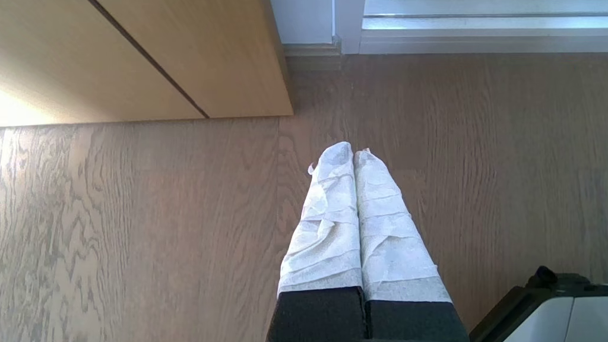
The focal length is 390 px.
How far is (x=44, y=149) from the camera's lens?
0.73 m

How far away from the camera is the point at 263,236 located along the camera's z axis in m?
0.69

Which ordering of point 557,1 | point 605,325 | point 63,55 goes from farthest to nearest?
point 557,1 > point 63,55 > point 605,325

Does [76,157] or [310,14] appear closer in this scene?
[310,14]

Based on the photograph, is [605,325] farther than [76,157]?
No

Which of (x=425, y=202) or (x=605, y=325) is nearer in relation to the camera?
(x=605, y=325)

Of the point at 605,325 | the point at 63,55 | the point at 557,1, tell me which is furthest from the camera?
the point at 557,1

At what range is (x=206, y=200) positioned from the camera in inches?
27.56

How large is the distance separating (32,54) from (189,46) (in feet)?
0.63

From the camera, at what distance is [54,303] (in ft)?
2.26

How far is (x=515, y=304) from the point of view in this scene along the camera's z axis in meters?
0.44

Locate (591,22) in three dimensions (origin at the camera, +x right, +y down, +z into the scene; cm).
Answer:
(48.8, -25.2, 65.2)

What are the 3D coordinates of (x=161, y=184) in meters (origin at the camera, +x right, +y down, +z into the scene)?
(-0.257, 0.026, 0.707)

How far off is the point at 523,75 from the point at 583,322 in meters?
0.48

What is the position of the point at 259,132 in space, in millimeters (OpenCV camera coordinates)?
(-83, -72, 725)

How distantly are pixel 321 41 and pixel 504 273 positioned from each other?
508 millimetres

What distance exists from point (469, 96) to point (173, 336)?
0.68 m

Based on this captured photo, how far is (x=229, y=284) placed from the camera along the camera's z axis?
673mm

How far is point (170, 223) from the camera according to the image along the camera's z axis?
692mm

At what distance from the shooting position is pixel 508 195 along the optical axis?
0.68 meters

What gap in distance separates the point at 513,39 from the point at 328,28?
34.0 centimetres

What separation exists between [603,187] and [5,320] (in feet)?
3.56

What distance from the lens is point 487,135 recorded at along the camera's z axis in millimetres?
703
